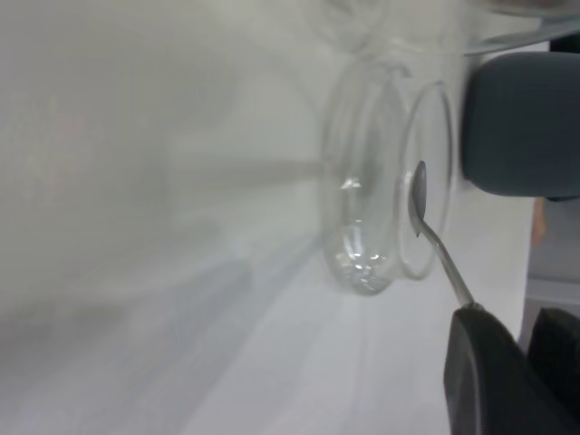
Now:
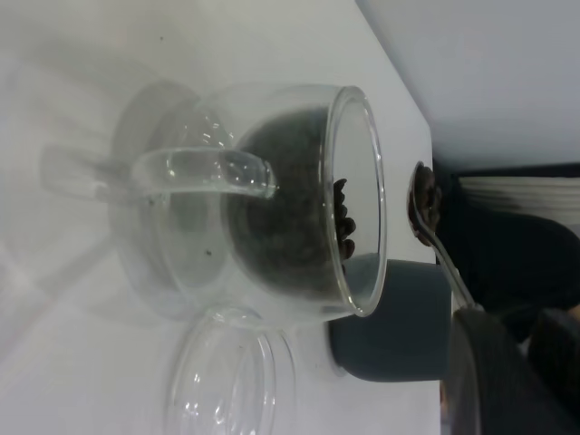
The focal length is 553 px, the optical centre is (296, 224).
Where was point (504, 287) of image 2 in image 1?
out of view
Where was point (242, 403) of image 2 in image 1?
[384, 190]
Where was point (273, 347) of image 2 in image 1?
[412, 136]
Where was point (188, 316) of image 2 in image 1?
[340, 63]
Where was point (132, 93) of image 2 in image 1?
out of view
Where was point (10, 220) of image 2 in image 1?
out of view
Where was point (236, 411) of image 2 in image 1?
[379, 197]
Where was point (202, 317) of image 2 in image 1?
[353, 70]
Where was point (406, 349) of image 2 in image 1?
[559, 154]
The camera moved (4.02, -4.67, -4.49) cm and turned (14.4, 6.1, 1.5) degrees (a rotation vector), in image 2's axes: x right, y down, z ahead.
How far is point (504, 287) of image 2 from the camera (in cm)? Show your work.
In image 1: out of view, so can't triangulate
Estimated depth ≈ 122.5 cm
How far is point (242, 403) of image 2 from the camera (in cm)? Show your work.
In image 1: (384, 190)
Lens distortion: small
With the camera's turn undone = (384, 190) rotated by (-14.4, -6.1, -1.5) degrees = (326, 328)
Disparity in x = 326 - 242 = 84 px
Pixels from centre = 326 - 296 = 30 px
Depth = (focal length * move right - pixels from centre * move ahead) / disparity = (553 * 4.02 - 30 * (-4.49)) / 84 = (2223.06 - (-134.7)) / 84 = 2357.76 / 84 = 28.1 cm
